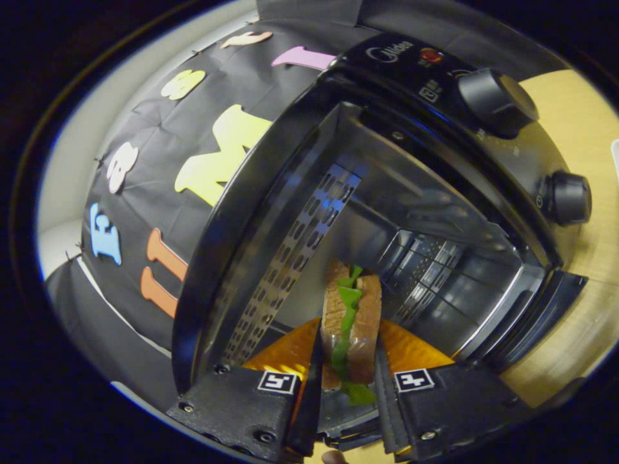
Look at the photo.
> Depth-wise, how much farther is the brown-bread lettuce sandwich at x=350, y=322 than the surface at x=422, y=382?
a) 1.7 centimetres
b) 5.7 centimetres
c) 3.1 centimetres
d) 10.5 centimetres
b)
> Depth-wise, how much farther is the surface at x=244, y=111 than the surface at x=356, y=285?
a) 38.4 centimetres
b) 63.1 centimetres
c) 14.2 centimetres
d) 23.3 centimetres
a)
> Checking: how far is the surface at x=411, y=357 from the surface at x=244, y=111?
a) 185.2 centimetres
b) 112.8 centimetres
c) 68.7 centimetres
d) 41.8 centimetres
c)
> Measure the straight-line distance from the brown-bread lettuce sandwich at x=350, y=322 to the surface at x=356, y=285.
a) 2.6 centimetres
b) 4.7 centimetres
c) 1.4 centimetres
a)
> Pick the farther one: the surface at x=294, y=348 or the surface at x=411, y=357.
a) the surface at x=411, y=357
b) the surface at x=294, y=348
b)
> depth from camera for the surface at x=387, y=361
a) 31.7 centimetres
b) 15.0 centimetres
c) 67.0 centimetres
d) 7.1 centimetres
d)
